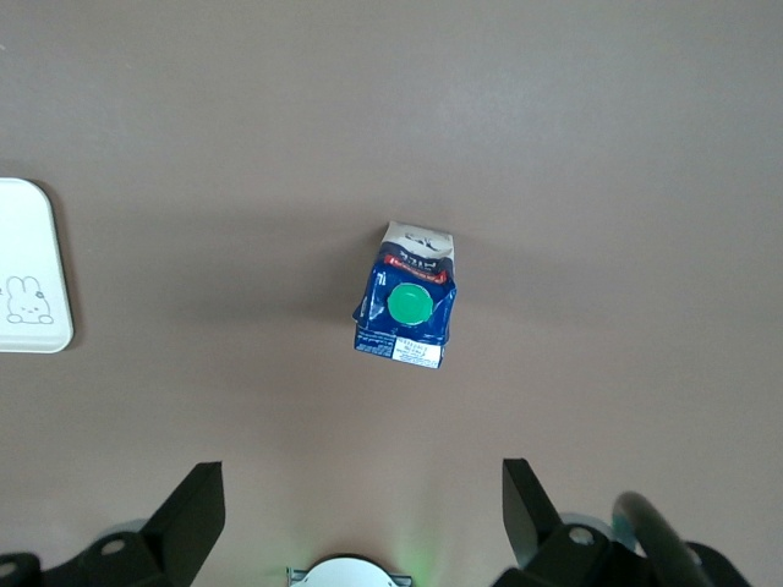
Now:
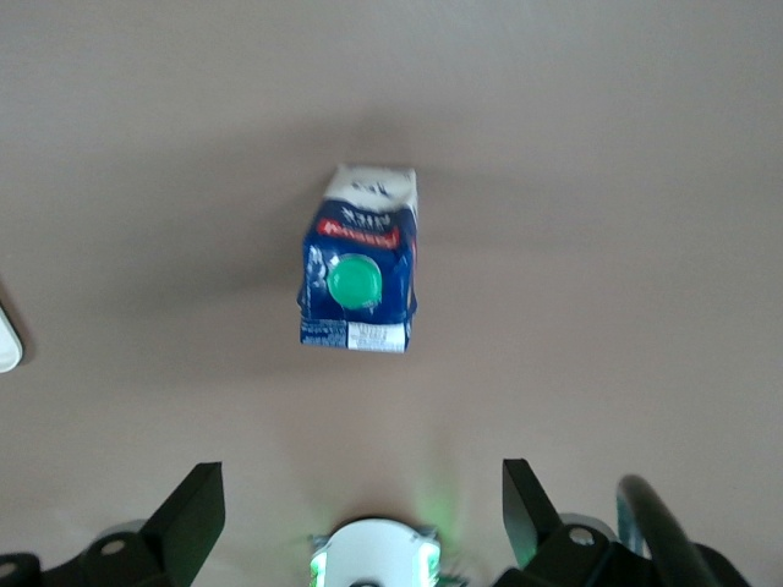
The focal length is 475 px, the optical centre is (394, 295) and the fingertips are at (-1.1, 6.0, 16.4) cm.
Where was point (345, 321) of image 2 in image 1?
[395, 335]
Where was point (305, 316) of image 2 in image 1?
[363, 326]
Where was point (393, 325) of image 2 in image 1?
[432, 345]
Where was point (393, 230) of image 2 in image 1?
[440, 272]
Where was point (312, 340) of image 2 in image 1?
[364, 348]
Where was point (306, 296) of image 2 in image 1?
[366, 310]
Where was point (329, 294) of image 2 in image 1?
[388, 310]
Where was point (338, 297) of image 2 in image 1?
[394, 314]
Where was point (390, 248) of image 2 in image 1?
[439, 284]
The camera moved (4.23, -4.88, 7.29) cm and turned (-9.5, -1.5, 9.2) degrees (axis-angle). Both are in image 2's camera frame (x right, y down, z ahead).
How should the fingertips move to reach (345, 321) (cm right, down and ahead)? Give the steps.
In image 1: (395, 335)
Lens distortion: small
Without the rotation = (395, 335) rotated by (9.5, 1.5, -9.2) degrees = (407, 255)
Shift in y = 255 − 321 = -66 px
Pixels from centre = 255 − 295 = -40 px
Depth = (focal length × move down − pixels from centre × move ahead) ÷ shift = (475 × (-4.88) − (-40) × 7.29) ÷ (-66) = (-2318 − (-291.6)) ÷ (-66) = -2026.4 ÷ (-66) = 30.7 cm
Right of the camera = (x − centre x) × depth ÷ focal length = (345 − 394) × 30.7 ÷ 475 = -3.2 cm
Down from the camera = (y − centre y) × depth ÷ focal length = (321 − 295) × 30.7 ÷ 475 = 1.7 cm
From the fingertips = (right, down, depth) − fingertips = (-3.2, 1.7, 30.7) − (-1.1, 6.0, 16.4) = (-2.1, -4.3, 14.3) cm
Between the fingers? no
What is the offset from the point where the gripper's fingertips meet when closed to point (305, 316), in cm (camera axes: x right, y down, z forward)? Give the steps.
In image 1: (363, 326)
Lens distortion: small
Without the rotation = (363, 326) rotated by (9.5, 1.5, -9.2) degrees = (374, 251)
Shift in x = 374 − 305 = 69 px
Pixels from centre = 374 − 394 = -20 px
Depth = (focal length × move right − pixels from centre × move ahead) ÷ shift = (475 × 4.23 − (-20) × 7.29) ÷ 69 = (2009.25 − (-145.8)) ÷ 69 = 2155.05 ÷ 69 = 31.2 cm
Right of the camera = (x − centre x) × depth ÷ focal length = (305 − 394) × 31.2 ÷ 475 = -5.8 cm
Down from the camera = (y − centre y) × depth ÷ focal length = (316 − 295) × 31.2 ÷ 475 = 1.4 cm
From the fingertips = (right, down, depth) − fingertips = (-5.8, 1.4, 31.2) − (-1.1, 6.0, 16.4) = (-4.7, -4.6, 14.8) cm
Between the fingers? no
